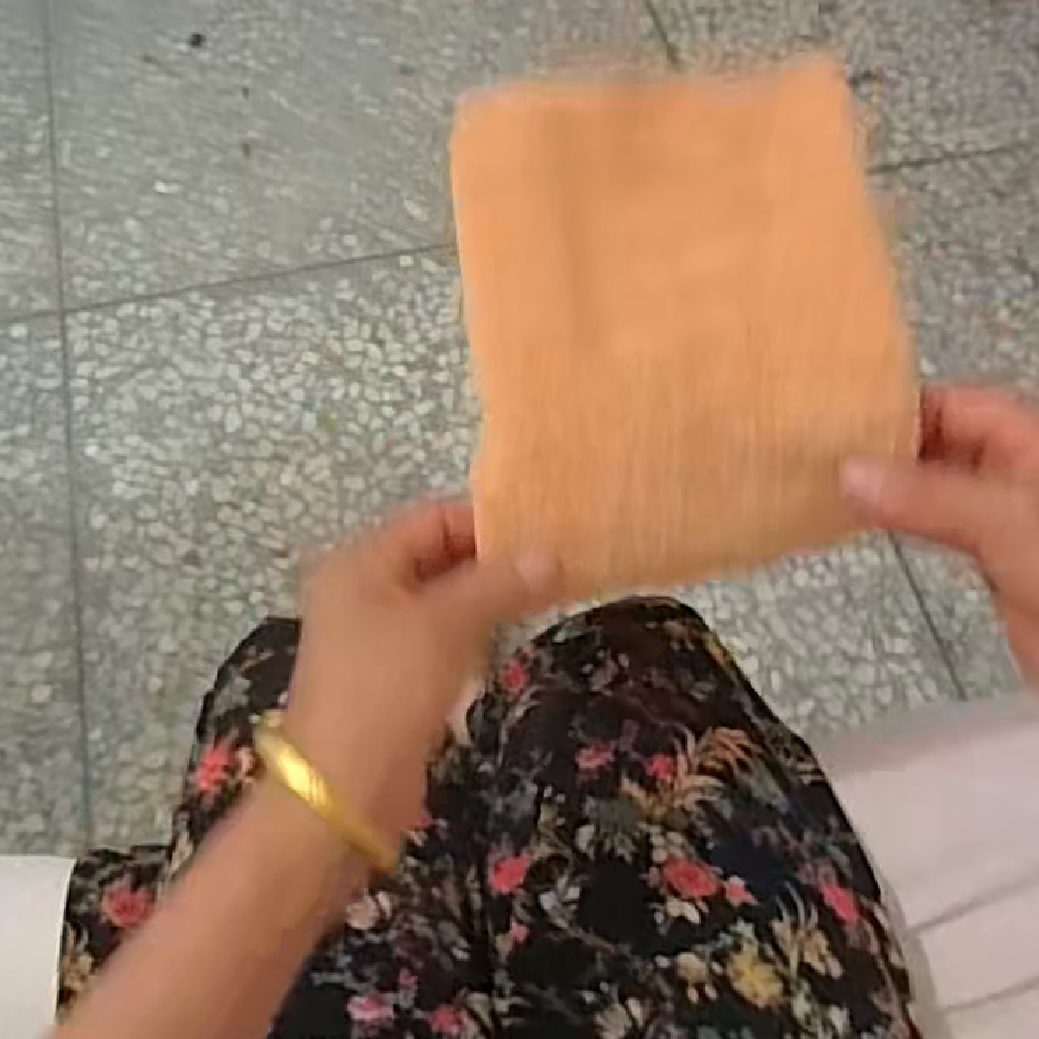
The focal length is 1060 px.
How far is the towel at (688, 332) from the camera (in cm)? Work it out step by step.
Endpoints: (678, 72), (678, 588)
Actual size ≈ 17.4 cm
Size in pixels = 588 - 72 = 516 px
Distance from the camera = focal length * actual size / size in pixels = 1060 * 17.4 / 516 = 35.7 cm
